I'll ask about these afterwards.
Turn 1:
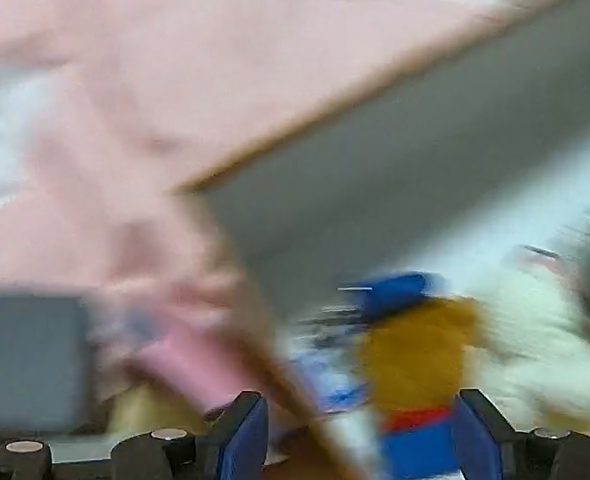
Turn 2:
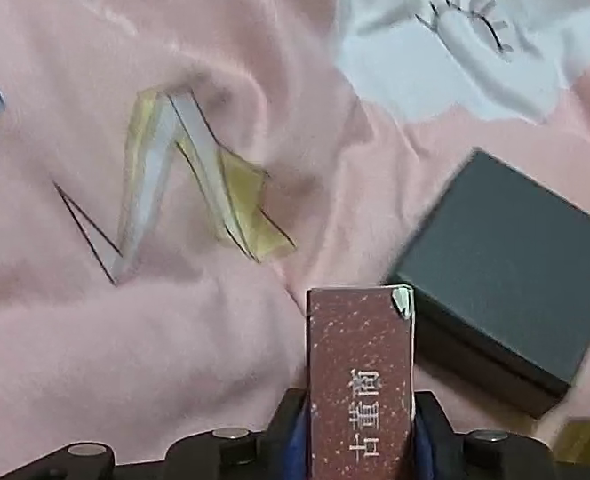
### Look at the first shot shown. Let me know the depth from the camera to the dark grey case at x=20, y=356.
276 mm

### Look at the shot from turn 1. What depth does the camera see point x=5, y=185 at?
380 mm

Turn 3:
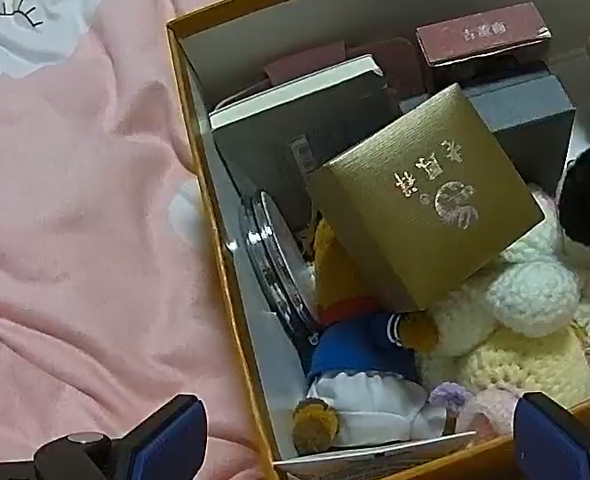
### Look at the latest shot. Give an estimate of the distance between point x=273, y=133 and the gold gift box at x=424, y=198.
106 mm

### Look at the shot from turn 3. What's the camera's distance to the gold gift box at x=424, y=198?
220 mm

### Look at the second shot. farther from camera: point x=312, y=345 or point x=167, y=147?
Point x=167, y=147

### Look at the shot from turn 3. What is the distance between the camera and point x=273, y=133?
305 mm

